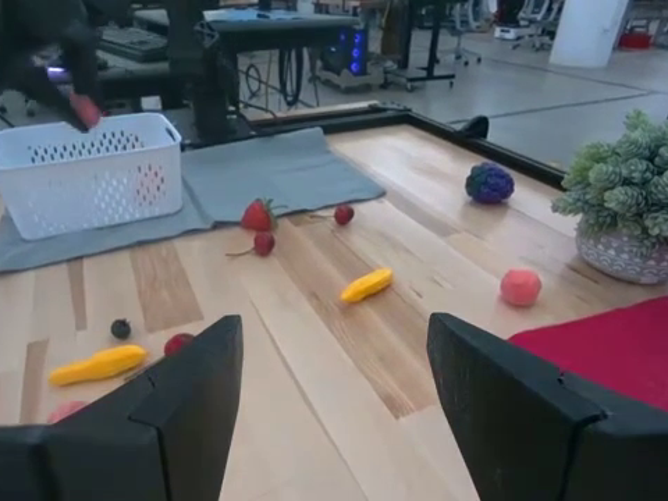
how far the small pink toy fruit at 519,285 from gripper fingers
Measure in cm. Reply in plain English. Answer: The small pink toy fruit at 519,285 is 32.1 cm away.
What's the sideways correction so the jaws line up with the small dark red fruit at 343,215 in cm? Reply in plain English. Answer: Around 4.3 cm to the right.
Does the TCP fall short of the small dark red fruit at 343,215 after 100 cm along its heading? Answer: no
